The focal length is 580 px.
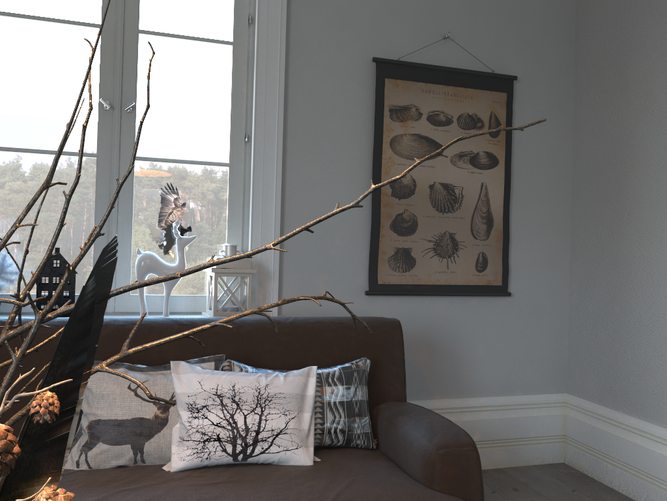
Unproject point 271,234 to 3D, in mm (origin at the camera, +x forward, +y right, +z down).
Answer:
(2631, -280, -56)

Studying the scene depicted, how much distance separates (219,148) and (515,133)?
153 cm

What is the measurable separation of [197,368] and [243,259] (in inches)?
30.6

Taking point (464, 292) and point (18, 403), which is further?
point (464, 292)

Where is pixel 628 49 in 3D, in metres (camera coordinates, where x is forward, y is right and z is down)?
(2.77, 1.41, -0.94)

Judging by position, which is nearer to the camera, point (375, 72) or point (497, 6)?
point (375, 72)

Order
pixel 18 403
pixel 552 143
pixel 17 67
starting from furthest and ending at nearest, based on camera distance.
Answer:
pixel 552 143
pixel 17 67
pixel 18 403

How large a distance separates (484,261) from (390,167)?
0.69 meters

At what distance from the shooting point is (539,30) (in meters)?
3.07

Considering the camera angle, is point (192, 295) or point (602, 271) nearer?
point (192, 295)

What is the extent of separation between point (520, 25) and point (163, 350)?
2.43m

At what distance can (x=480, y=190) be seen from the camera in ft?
9.58

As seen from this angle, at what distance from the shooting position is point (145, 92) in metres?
2.54

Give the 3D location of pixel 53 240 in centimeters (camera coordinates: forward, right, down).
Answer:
(53, -26, -1)

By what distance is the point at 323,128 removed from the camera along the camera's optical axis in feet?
8.95

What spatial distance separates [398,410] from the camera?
1984 mm

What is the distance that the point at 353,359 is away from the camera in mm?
2104

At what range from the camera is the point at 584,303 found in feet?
9.84

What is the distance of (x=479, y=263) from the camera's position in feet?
9.58

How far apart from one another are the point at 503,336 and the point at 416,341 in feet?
1.62

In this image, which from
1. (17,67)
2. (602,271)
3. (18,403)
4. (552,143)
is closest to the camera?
(18,403)

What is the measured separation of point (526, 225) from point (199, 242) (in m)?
1.68

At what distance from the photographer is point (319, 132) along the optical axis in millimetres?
2721
